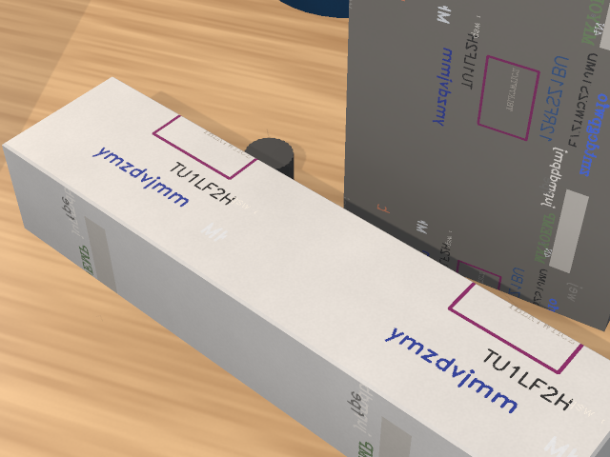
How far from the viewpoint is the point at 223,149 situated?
1.079ft

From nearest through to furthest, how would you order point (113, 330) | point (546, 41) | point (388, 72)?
point (546, 41) → point (388, 72) → point (113, 330)

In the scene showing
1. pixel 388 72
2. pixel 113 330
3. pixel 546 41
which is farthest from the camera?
pixel 113 330

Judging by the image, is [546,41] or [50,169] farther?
[50,169]

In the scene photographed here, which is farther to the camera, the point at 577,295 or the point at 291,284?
the point at 577,295

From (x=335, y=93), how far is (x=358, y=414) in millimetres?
171

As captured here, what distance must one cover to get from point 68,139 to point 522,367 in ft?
0.524

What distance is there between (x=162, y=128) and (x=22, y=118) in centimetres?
9.1

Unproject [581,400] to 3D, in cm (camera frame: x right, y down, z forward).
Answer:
(6.9, 4.3, 26.0)

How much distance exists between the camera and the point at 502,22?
272 millimetres

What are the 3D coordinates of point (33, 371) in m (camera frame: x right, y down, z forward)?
(-0.082, 0.043, 0.316)

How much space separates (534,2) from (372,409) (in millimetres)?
111

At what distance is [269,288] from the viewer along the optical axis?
287 mm

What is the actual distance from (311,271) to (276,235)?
17mm

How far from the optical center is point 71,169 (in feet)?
1.059

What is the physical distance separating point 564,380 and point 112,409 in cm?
12.9

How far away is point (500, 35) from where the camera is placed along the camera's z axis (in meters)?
0.275

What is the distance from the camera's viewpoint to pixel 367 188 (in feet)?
1.110

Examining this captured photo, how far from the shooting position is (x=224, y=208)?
0.310m

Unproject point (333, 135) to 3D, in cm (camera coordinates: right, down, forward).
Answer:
(1.1, -3.5, 39.4)

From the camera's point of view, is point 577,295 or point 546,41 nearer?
point 546,41

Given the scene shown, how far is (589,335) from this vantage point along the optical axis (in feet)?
1.065

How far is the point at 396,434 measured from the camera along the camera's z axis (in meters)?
0.268
